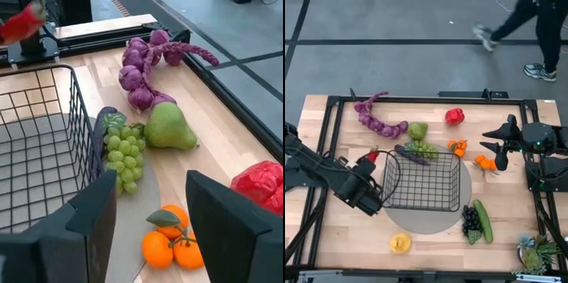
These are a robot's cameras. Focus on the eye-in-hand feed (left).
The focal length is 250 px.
Q: I'd like the distance from the camera to the pear @ x=168, y=128. Round it.
A: 0.42 m
Q: How much jaw opening does the pear @ x=168, y=128 require? Round it.
A: 0.07 m
